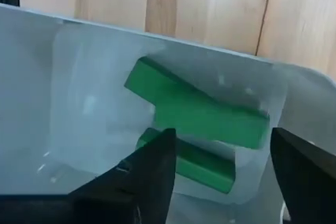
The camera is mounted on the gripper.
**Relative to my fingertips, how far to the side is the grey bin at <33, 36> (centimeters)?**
12.5cm left

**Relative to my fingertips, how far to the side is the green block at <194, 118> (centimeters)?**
1.8cm left

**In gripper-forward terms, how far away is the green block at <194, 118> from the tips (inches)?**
2.2in

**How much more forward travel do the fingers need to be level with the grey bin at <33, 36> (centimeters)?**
7.7cm

